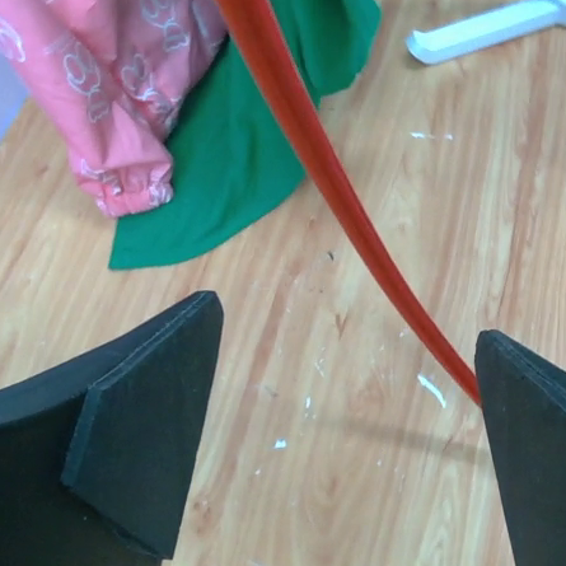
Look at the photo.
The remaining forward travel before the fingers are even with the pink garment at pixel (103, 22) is 378mm.
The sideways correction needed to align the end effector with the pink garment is 211mm left.
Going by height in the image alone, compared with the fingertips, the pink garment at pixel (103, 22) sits higher.
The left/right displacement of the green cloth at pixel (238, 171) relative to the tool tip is 108mm left.
